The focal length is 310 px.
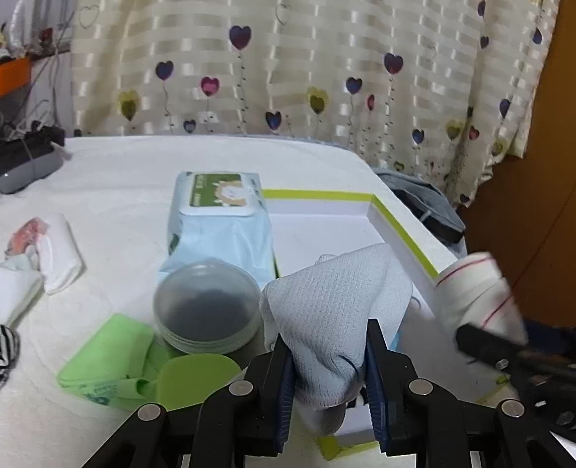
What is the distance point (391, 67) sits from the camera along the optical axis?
0.752m

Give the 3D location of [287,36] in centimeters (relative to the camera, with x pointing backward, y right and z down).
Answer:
(-59.9, -1.6, -45.4)

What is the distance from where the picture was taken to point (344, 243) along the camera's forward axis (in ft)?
1.121

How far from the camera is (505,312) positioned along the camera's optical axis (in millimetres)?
141

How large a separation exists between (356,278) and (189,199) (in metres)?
0.182

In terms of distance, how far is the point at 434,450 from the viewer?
0.157ft

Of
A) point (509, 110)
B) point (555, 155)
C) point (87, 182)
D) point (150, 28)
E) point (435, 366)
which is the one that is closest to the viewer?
point (435, 366)

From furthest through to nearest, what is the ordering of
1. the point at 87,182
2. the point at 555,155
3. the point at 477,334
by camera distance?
the point at 555,155 → the point at 87,182 → the point at 477,334

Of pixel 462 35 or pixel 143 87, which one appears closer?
pixel 143 87

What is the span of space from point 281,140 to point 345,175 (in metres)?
0.159

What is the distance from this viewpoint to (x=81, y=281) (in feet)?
0.793

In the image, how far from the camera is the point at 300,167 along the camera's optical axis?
0.497m

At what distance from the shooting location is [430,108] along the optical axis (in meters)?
0.797

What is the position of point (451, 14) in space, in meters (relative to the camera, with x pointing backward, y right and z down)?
(-0.606, 0.429, -0.634)

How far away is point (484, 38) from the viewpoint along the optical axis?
0.660 m

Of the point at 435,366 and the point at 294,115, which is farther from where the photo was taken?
the point at 294,115

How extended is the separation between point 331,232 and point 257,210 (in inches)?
5.00

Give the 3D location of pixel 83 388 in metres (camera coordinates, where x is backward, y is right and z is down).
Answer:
(-0.154, -0.143, 0.100)

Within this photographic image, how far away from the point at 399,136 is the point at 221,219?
796 millimetres

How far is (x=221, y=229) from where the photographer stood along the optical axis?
0.234 m

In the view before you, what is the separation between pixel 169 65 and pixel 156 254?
51.3cm

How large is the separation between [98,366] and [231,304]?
117 millimetres

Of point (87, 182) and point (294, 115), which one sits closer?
point (87, 182)
